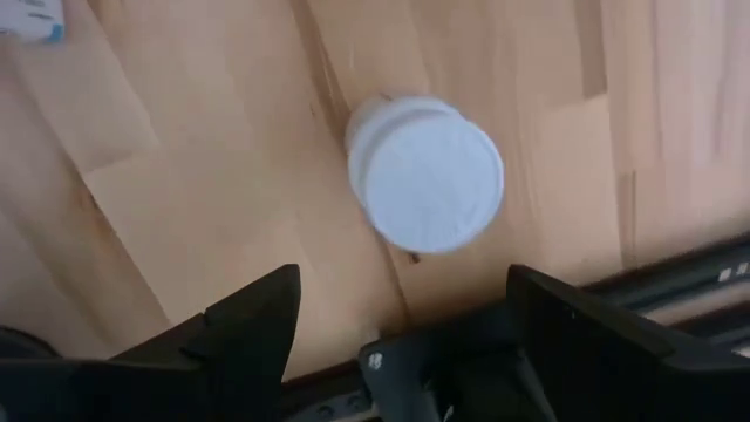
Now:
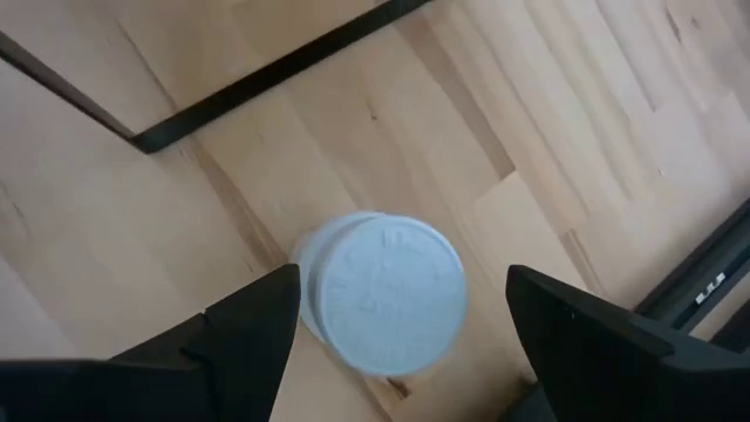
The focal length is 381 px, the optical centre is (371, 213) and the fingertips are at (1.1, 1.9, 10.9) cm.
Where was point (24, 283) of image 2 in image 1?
[122, 69]
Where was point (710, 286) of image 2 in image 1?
[743, 267]
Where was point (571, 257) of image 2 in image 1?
[618, 198]
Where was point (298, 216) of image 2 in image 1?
[369, 77]
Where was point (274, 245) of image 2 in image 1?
[340, 98]
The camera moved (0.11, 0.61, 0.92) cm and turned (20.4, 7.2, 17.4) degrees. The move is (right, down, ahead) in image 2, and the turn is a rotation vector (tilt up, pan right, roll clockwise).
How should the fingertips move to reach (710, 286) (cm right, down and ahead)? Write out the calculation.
Same point in image 1: (743, 267)
Lens distortion: small, but the point shifts too little to triangulate reliably
Depth ≈ 21.8 cm
Right of the camera ≈ 19.6 cm
Down from the camera ≈ 4.2 cm
From the fingertips = (right, down, depth) − fingertips = (19.6, 4.2, 21.8) − (1.1, 1.9, 10.9) = (18.5, 2.3, 10.9) cm
Between the fingers? no
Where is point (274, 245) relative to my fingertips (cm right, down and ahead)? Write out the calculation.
Same point in image 1: (340, 98)
Lens distortion: small
Without the rotation = (340, 98) rotated by (-20.4, -7.2, -17.4) degrees = (281, 256)
Disparity in y = 256 − 245 = 11 px
Pixels from centre = 256 − 213 = 43 px
Depth = (focal length × move down − pixels from centre × move ahead) ÷ disparity = (381 × 0.61 − 43 × 0.92) ÷ 11 = (232.41 − 39.56) ÷ 11 = 192.85 ÷ 11 = 17.5 cm
Right of the camera = (x − centre x) × depth ÷ focal length = (274 − 371) × 17.5 ÷ 381 = -4.5 cm
Down from the camera = (y − centre y) × depth ÷ focal length = (245 − 213) × 17.5 ÷ 381 = 1.5 cm
From the fingertips = (right, down, depth) − fingertips = (-4.5, 1.5, 17.5) − (1.1, 1.9, 10.9) = (-5.6, -0.4, 6.6) cm
Between the fingers? no
